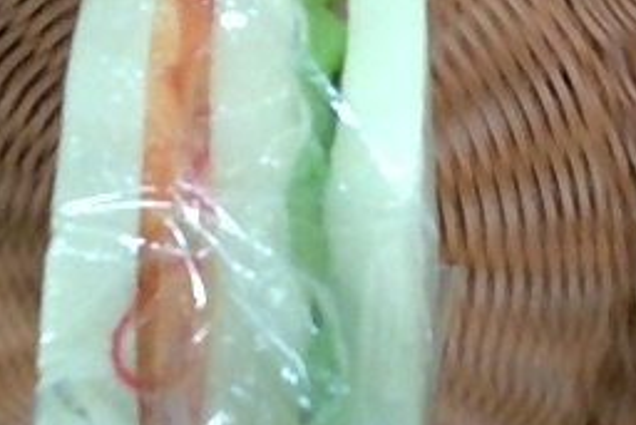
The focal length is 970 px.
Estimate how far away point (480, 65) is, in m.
0.240
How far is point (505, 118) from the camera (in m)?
0.242
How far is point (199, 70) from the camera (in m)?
0.125
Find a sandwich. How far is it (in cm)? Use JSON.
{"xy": [237, 344], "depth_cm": 11.3}
